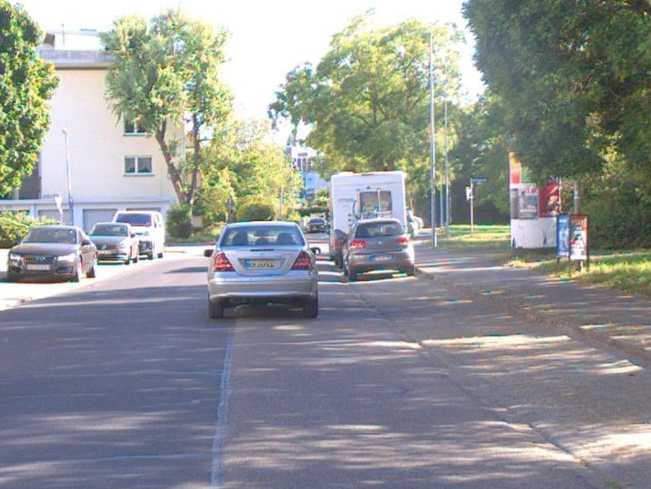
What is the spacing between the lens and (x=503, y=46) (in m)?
24.4

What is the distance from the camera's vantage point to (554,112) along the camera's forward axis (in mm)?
23082

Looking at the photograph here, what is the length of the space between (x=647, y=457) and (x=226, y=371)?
20.0 feet

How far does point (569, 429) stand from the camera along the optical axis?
1069cm

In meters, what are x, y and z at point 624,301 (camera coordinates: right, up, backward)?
(4.55, -0.83, -21.90)

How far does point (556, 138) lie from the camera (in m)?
23.0

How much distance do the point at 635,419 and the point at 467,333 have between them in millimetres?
7878

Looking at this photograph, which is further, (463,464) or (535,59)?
(535,59)

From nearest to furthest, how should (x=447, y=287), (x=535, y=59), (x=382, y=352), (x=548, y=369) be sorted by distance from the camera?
(x=548, y=369), (x=382, y=352), (x=535, y=59), (x=447, y=287)

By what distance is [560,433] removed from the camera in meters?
10.5

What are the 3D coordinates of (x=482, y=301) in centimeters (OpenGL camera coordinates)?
(278, -96, -2550)

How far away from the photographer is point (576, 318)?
62.2 feet

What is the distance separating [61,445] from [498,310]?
1392 cm

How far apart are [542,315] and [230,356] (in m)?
6.08

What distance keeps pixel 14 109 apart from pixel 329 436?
4270 centimetres

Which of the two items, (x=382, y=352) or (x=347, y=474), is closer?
(x=347, y=474)

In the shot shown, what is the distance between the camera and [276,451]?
31.6ft

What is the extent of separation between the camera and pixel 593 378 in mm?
13681

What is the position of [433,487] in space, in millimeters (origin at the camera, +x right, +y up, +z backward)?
(624, -1351, -8396)

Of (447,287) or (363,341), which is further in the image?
(447,287)

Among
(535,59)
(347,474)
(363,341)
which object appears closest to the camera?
(347,474)

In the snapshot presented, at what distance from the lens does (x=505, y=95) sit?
2479 centimetres

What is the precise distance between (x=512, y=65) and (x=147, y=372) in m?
12.1
